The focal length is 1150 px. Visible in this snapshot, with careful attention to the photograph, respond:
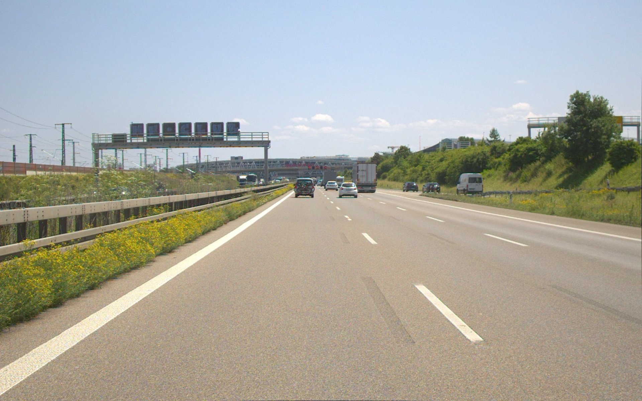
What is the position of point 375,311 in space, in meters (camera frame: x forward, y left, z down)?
(13.51, -0.66, 1.35)

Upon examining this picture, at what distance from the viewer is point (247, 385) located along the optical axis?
851cm

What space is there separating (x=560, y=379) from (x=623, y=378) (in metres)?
0.56

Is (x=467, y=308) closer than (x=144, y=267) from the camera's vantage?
Yes

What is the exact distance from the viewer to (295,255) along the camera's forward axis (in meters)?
23.2

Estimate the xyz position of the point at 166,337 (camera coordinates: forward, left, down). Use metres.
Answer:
(11.12, 1.48, 1.36)

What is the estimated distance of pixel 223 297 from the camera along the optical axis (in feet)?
49.2

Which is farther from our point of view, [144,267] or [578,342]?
[144,267]

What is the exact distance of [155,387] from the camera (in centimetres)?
840

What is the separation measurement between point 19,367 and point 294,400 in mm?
2612

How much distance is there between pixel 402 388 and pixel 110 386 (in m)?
2.14

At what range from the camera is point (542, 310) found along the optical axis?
13.7 meters

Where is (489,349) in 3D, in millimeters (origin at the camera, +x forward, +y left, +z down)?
(10472, -1554, 1390)

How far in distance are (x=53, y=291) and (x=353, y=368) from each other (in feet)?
14.5

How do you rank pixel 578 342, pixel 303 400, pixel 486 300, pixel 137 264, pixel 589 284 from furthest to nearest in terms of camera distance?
1. pixel 137 264
2. pixel 589 284
3. pixel 486 300
4. pixel 578 342
5. pixel 303 400

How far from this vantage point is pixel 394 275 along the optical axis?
1865cm

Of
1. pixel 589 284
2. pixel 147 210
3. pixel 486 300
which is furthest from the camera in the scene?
pixel 147 210

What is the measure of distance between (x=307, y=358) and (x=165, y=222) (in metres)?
14.6

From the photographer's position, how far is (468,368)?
9360 millimetres

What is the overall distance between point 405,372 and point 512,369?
34.9 inches

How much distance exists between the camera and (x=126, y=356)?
388 inches

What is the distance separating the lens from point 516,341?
11052 mm

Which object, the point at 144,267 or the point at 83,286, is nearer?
the point at 83,286
